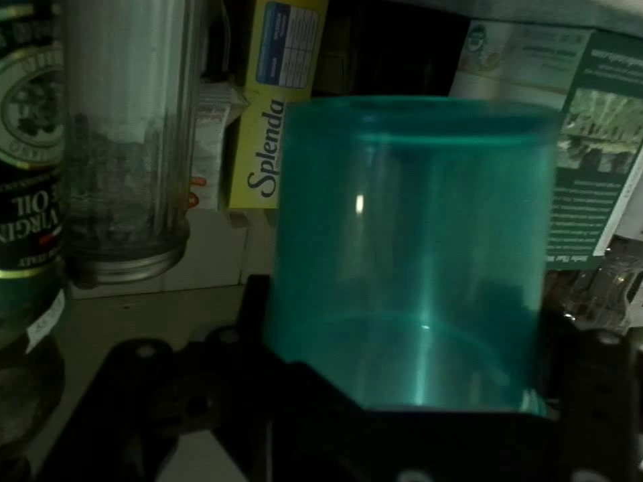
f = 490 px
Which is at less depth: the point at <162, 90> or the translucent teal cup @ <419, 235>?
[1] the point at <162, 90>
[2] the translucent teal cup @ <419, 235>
2
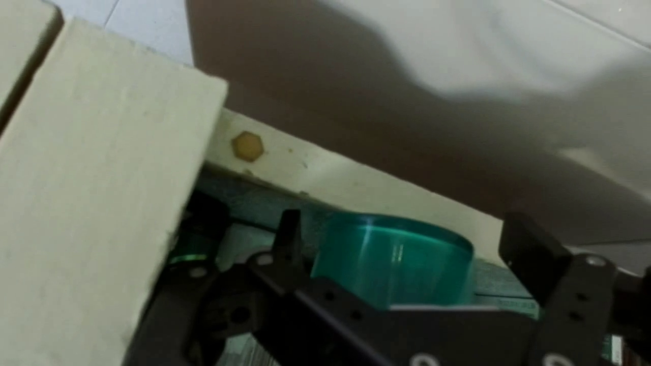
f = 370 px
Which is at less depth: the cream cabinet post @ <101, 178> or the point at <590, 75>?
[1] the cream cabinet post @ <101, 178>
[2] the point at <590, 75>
1
